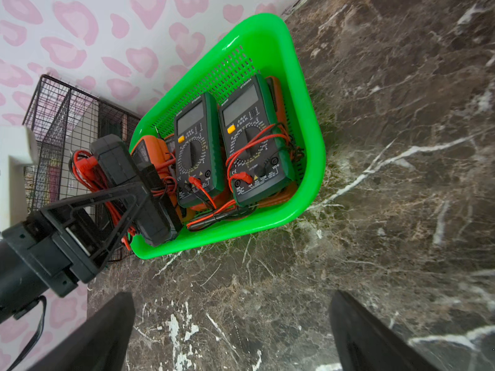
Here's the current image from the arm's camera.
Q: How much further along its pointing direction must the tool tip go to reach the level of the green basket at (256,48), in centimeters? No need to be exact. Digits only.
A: 30
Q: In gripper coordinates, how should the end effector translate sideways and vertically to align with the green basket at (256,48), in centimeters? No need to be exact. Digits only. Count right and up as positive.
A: (4, 12)
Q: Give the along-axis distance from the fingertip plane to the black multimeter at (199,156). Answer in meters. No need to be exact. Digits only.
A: 0.23
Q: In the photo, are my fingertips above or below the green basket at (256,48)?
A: below
